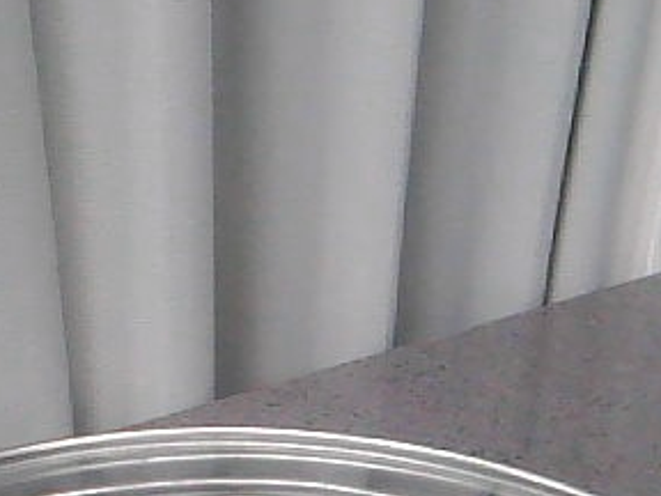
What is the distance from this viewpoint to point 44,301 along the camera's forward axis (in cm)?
46.3

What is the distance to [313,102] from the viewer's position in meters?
0.537

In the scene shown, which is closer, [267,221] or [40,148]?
[40,148]

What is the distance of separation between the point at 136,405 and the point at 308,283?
0.111m

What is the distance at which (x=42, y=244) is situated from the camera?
456mm

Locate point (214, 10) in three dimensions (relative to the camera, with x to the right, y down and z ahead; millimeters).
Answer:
(-51, -104, 501)

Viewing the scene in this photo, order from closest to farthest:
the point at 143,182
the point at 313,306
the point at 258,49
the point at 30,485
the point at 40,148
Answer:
1. the point at 30,485
2. the point at 40,148
3. the point at 143,182
4. the point at 258,49
5. the point at 313,306

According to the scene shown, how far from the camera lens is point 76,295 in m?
0.484

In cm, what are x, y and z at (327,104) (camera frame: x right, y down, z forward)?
(-0.2, -6.7, 53.9)

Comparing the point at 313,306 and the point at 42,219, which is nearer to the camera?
the point at 42,219

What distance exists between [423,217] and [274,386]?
0.132 meters

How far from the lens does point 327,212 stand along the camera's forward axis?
22.07 inches

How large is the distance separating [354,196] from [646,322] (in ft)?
0.633

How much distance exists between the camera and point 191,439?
24.1 cm

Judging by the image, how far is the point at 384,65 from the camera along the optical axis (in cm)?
53.9

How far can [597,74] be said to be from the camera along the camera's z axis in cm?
64.1

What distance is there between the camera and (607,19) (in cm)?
63.0

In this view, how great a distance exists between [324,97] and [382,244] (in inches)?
3.39

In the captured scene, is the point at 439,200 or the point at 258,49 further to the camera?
the point at 439,200

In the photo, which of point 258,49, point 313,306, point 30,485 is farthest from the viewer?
point 313,306

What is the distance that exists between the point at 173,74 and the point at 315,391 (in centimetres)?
17.2

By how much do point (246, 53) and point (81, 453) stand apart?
0.313 meters

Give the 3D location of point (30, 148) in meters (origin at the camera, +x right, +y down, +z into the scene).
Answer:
(-0.117, -0.039, 0.437)
